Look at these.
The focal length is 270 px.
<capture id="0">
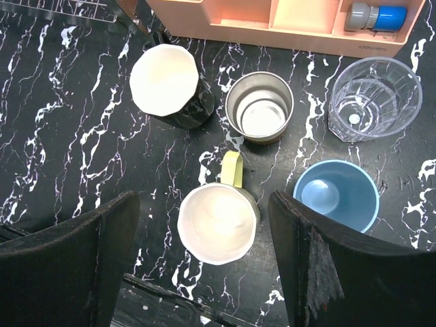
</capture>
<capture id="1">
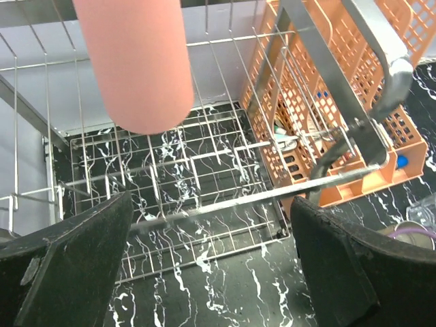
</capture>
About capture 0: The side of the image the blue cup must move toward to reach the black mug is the left.
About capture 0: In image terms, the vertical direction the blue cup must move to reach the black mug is up.
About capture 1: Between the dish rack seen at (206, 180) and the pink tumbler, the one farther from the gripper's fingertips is the dish rack.
